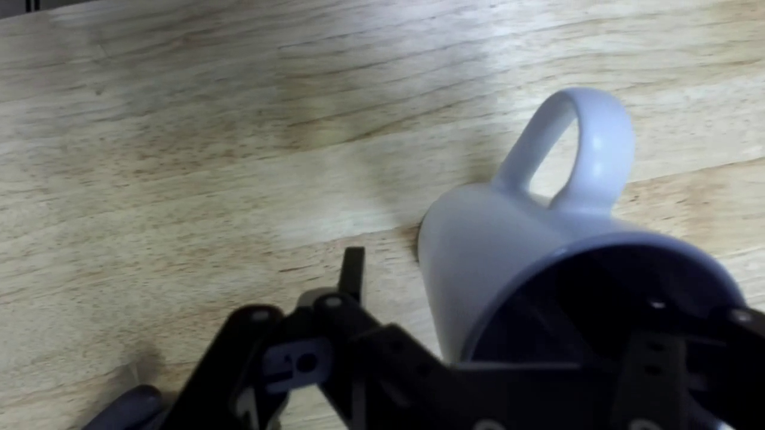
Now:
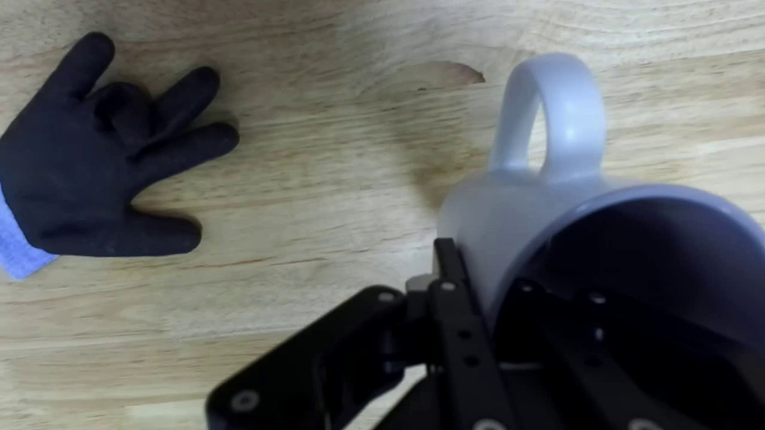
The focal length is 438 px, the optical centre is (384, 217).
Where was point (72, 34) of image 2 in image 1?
[114, 364]
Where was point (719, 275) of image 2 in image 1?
moved
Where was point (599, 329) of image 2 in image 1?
on the gripper
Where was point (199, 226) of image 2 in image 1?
out of view
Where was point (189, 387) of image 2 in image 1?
out of view
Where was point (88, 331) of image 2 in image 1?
out of view
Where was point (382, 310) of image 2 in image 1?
on the gripper
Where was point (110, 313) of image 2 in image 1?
out of view
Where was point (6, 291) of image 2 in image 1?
out of view
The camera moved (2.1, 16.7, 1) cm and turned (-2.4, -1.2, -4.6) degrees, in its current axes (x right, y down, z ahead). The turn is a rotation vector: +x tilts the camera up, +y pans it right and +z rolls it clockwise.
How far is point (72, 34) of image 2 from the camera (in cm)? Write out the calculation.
In image 1: (114, 364)
Lens distortion: small
Without the rotation = (114, 364) rotated by (2.4, 1.2, 4.6) degrees = (120, 321)
Parallax in y = 321 - 34 = 287 px
Pixels from centre = 321 - 217 = 104 px
Depth = (focal length * move down - pixels from centre * move ahead) / parallax = (438 * 16.7 - 104 * 1) / 287 = (7314.6 - 104) / 287 = 7210.6 / 287 = 25.1 cm
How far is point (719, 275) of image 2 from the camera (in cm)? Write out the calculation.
In image 1: it moved, so can't triangulate
Depth: about 12.8 cm
